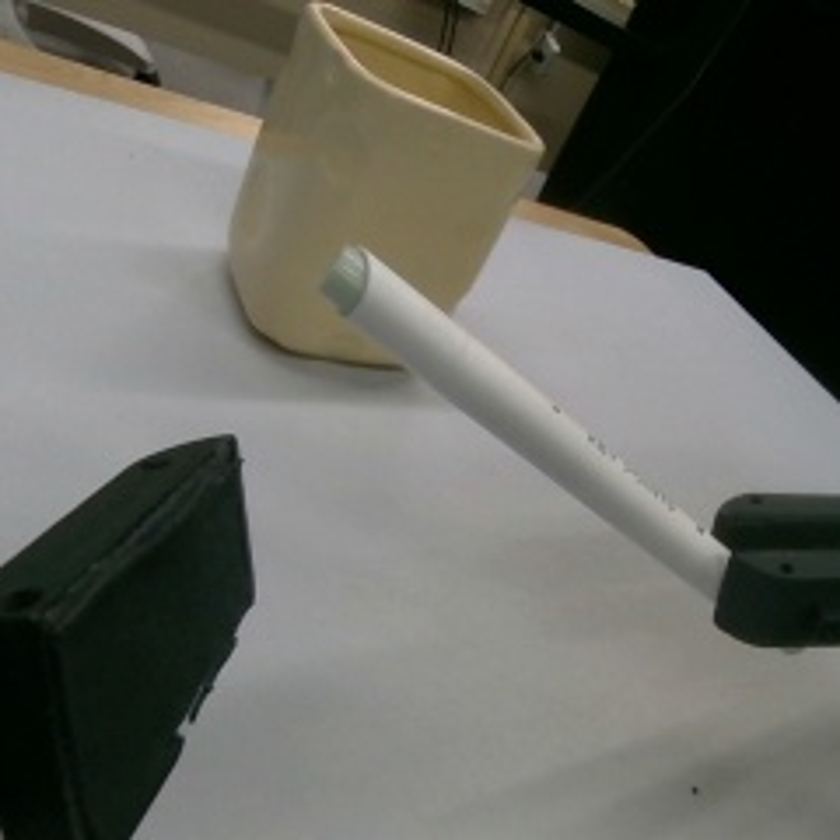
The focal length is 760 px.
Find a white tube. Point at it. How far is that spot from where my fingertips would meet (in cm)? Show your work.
Where the fingertips would meet: at (573, 470), depth ≈ 11.4 cm
White tube: at (365, 288), depth ≈ 13.3 cm
Forward = object depth - fingertip depth = 13.3 - 11.4 = 1.9 cm
Right of the fingertips ≈ -3.5 cm
Down from the fingertips ≈ -3.1 cm
Total distance = √(forward² + right² + down²) = √(1.9² + (-3.5)² + (-3.1)²) = 5.0 cm
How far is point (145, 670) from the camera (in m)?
0.069
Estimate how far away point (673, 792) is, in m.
0.224
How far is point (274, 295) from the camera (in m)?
0.275
